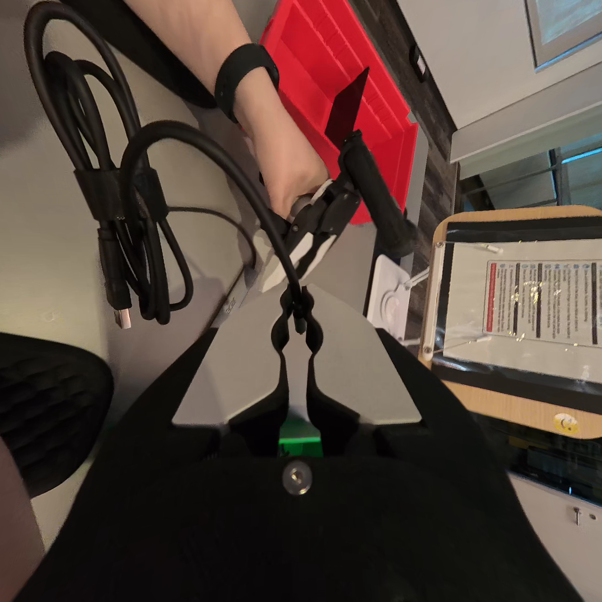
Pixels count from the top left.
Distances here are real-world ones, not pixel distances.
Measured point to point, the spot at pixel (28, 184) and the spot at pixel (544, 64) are 149 inches apart.
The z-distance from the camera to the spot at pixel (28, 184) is 9 inches.
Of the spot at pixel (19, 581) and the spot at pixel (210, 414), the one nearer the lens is the spot at pixel (210, 414).
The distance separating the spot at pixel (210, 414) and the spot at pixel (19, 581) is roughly 9 inches.
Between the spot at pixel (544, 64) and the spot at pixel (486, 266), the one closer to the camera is the spot at pixel (486, 266).
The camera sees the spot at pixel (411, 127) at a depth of 19 inches.
